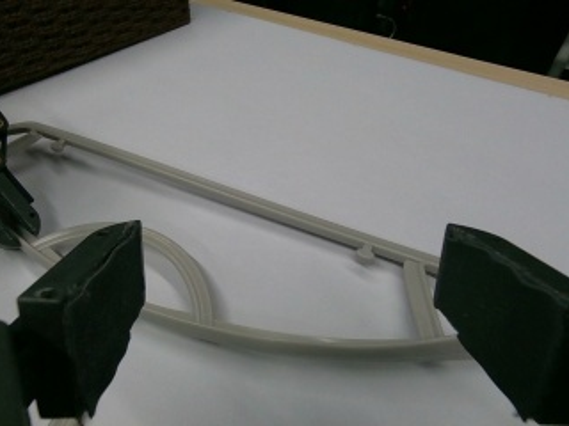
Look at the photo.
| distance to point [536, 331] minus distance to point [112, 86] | -297 millimetres |
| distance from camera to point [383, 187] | 269 millimetres |
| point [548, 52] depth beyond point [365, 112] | 1155 millimetres |
